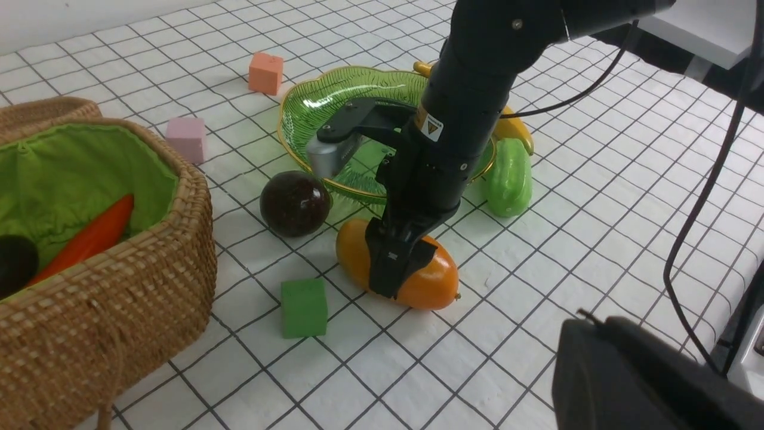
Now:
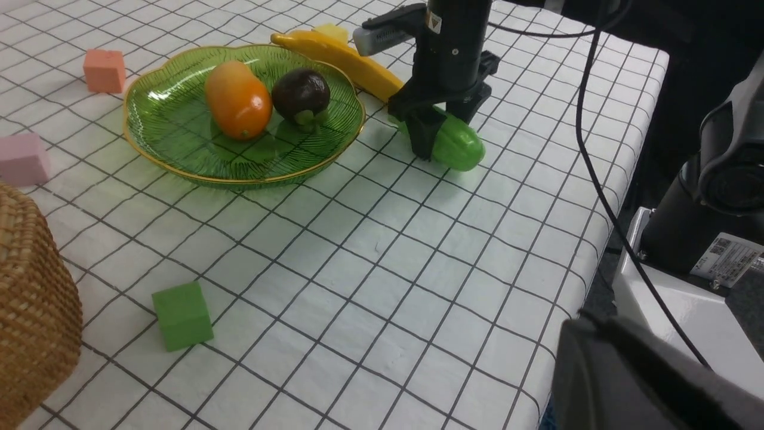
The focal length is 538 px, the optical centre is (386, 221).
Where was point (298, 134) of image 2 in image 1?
hidden
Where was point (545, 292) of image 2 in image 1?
hidden
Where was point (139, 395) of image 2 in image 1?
[253, 372]
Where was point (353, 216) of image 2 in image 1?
[467, 247]
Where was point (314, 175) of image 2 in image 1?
hidden
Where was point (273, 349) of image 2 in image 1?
[376, 358]
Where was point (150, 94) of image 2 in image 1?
[304, 101]
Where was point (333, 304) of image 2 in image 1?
[437, 328]
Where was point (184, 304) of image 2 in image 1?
[307, 298]
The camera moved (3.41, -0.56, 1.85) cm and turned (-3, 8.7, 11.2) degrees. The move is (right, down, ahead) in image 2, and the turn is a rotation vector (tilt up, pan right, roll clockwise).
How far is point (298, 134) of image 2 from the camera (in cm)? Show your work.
Match in image 1: hidden, so can't triangulate
Estimated depth ≈ 61.5 cm
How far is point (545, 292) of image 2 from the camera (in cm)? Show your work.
Match in image 1: hidden, so can't triangulate
Estimated depth ≈ 50.6 cm
